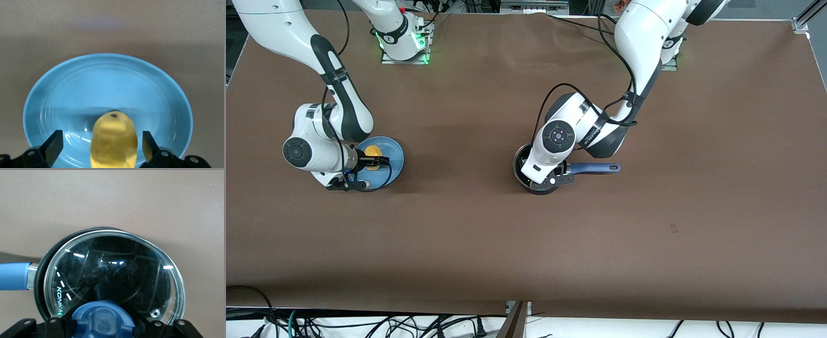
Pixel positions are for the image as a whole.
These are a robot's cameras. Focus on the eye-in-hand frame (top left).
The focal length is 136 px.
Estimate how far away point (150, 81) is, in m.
0.151
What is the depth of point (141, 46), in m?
0.144
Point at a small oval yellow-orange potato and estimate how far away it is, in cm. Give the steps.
Location: (114, 140)
Opposite edges: (91, 139), (137, 139)
Size in the image = 137 - 91 = 46 px
Real size: about 4.8 cm
Depth = focal length * real size / size in the image = 136 * 4.8 / 46 = 14.2 cm
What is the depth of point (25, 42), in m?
0.145
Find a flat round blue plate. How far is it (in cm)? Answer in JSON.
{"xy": [70, 88], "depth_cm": 15.7}
